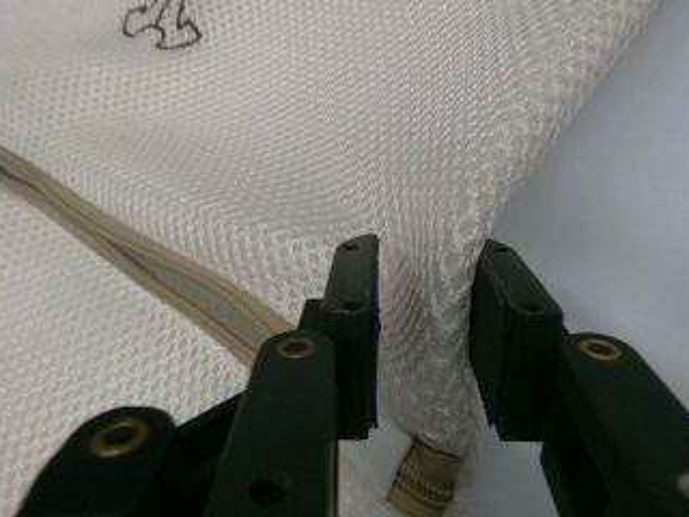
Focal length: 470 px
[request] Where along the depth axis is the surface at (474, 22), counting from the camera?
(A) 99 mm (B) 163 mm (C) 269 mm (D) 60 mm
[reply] B
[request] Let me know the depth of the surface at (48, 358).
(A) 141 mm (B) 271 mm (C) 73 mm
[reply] A
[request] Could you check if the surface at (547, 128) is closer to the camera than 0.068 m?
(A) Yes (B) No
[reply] B
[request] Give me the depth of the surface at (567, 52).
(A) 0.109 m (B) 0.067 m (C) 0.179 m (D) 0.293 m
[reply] A
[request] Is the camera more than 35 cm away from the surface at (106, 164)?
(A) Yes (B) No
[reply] B
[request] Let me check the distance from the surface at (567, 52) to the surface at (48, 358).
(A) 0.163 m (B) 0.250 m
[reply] A
